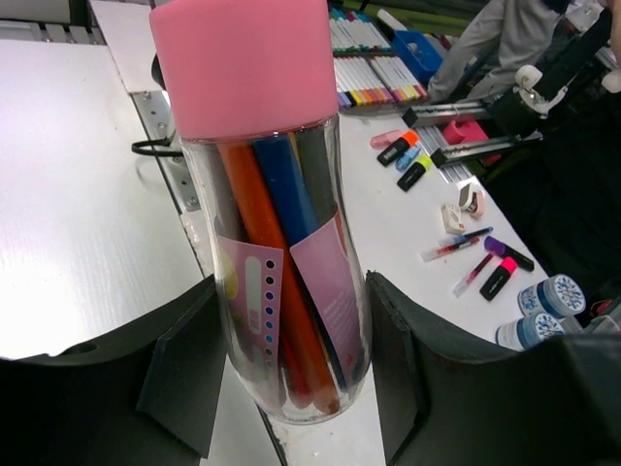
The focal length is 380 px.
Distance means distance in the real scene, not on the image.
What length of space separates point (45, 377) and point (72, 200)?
1.467ft

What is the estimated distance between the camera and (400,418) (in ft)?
0.296

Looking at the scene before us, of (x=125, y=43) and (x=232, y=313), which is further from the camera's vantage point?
(x=125, y=43)

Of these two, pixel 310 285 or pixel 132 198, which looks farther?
pixel 132 198

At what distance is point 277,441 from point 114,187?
0.339 m

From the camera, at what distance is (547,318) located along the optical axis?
0.546 meters

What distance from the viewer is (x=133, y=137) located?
1.631 feet

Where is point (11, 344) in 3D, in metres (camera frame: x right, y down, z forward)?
(-0.268, 0.098, 0.334)

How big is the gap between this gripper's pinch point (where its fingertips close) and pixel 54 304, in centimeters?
32.7

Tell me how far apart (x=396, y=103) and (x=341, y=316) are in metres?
0.754

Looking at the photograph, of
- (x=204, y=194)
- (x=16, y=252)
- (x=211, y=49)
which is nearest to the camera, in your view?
(x=211, y=49)

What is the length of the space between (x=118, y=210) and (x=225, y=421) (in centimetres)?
26.2

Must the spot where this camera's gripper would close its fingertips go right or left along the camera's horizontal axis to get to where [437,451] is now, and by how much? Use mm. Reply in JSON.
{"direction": "right", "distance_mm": 30}

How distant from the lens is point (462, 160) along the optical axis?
0.781 meters

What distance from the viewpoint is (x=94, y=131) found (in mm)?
477

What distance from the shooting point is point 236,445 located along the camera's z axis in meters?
0.367

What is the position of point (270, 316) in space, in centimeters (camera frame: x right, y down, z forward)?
(-1.2, 2.3, 10.4)

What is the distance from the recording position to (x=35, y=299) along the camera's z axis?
1.176ft

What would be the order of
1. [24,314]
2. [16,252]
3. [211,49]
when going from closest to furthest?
[211,49] → [24,314] → [16,252]

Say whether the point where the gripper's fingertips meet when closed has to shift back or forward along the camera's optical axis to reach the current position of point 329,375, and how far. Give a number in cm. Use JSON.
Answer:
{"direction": "back", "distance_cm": 3.6}

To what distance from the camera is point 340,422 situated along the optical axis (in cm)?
41.7

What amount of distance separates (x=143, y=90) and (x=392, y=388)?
1.858 ft

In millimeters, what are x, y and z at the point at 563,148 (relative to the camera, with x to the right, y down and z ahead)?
(597, -205, 903)

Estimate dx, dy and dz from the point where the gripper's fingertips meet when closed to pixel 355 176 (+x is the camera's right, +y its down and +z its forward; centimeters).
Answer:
(7.6, -11.4, 48.9)

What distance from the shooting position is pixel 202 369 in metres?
0.107

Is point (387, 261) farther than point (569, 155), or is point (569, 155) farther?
point (569, 155)

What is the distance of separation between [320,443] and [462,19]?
14.370 ft
